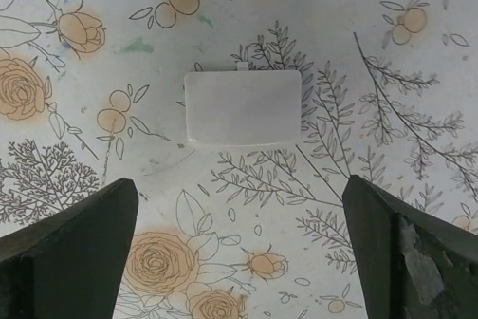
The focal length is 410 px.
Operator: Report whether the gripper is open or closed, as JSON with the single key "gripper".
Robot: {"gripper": "open"}
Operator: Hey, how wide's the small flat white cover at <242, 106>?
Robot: About 4.9 centimeters.
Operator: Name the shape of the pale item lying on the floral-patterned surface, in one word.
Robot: Rectangular
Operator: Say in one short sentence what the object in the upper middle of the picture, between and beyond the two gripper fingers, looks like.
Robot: It is a flat, plain, whitish piece that looks like a small cover or case.
